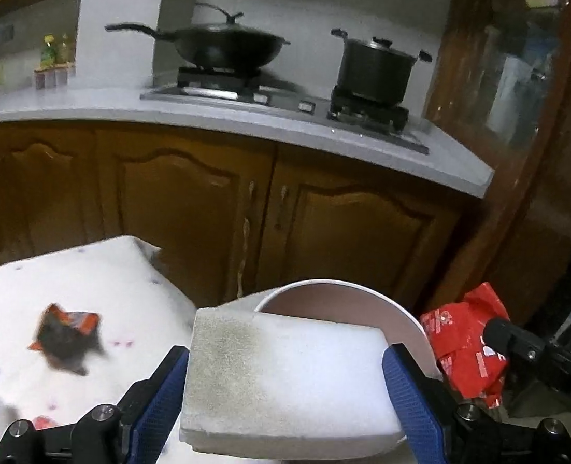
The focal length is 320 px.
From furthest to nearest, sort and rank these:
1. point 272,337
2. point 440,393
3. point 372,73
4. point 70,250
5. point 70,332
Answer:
1. point 372,73
2. point 70,250
3. point 70,332
4. point 272,337
5. point 440,393

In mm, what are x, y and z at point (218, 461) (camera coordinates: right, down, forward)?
(-50, 168, 189)

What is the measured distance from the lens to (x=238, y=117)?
0.62 m

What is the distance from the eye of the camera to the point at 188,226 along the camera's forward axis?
763 mm

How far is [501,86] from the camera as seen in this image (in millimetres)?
671

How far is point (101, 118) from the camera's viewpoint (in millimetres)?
626

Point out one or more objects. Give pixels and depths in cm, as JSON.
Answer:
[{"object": "dull black wok", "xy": [223, 46], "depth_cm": 74.0}, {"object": "smooth pale countertop", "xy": [58, 106], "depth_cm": 63.3}, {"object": "white foam block", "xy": [286, 387], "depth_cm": 9.9}]

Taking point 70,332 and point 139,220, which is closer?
point 70,332

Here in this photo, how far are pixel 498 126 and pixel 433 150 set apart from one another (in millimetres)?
215

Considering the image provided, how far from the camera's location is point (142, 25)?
65.7cm

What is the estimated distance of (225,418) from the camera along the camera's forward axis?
86mm

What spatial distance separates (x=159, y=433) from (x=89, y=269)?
1.075 feet

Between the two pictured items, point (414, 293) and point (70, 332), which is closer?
point (70, 332)

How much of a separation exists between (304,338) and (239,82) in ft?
2.67

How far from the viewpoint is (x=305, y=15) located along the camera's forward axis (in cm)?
94.1

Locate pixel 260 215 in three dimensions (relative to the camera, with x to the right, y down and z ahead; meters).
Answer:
(-0.056, -0.038, 0.732)

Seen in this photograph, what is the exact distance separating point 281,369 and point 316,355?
15 millimetres

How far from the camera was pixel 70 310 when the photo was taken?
0.27 m
